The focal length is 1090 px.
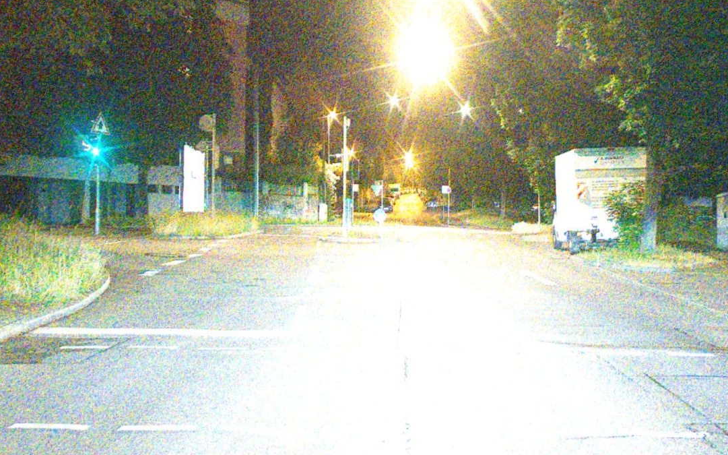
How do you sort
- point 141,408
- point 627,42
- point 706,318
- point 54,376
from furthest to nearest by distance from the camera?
point 627,42 > point 706,318 > point 54,376 > point 141,408

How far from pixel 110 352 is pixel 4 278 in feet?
16.4

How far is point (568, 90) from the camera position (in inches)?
1664

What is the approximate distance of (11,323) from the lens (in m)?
12.8

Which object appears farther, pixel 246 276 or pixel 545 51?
pixel 545 51

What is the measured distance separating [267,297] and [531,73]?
31772 millimetres

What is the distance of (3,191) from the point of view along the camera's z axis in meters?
61.4

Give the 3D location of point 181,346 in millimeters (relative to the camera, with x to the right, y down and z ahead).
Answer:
(-1922, 1196, 11692)

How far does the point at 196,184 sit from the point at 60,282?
4248cm

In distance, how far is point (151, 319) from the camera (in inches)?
561

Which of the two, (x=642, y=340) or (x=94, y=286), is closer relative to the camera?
(x=642, y=340)

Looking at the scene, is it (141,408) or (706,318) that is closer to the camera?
(141,408)

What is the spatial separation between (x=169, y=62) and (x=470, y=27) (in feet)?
47.4

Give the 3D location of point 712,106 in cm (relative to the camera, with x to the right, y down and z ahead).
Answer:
(882, -291, 2693)

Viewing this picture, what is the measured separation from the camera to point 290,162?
3017 inches

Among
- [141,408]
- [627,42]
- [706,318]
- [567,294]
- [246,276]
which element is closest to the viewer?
[141,408]

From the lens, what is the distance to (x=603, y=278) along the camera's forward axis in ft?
76.0

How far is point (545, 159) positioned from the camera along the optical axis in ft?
148

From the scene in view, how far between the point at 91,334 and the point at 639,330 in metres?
6.54

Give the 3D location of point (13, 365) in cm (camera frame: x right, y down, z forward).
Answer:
(-325, 122, 1040)

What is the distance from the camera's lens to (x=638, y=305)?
55.2ft

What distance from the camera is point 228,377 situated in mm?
9802

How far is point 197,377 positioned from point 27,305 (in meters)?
5.74
